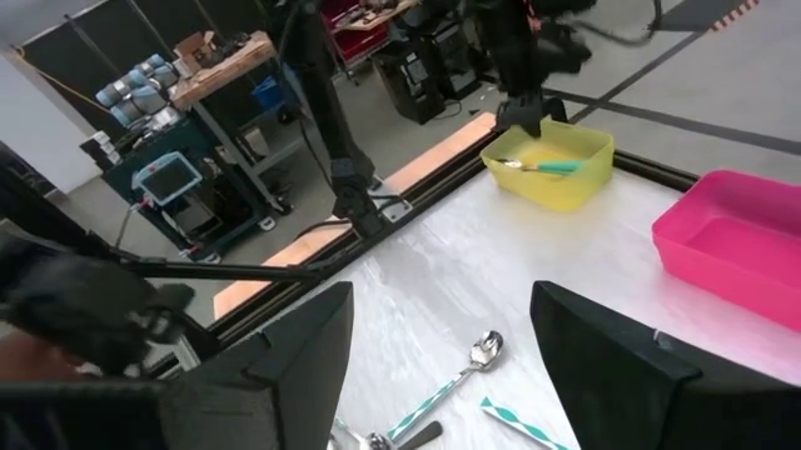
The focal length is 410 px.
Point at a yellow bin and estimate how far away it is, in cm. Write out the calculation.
Pixel: (571, 143)
Edges: (485, 149), (609, 178)
Span in pixels = sqrt((609 - 485)**2 + (178 - 149)**2) = 127 px
Actual span ~ 20.5 cm
Depth = focal length * actual span / span in pixels = 410 * 20.5 / 127 = 66.2 cm
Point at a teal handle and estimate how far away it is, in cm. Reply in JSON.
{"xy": [404, 425], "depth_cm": 46.3}
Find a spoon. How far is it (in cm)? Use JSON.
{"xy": [488, 348], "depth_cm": 48.2}
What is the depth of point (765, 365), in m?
0.370
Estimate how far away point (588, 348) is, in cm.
7.9
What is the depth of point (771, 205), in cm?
43.8
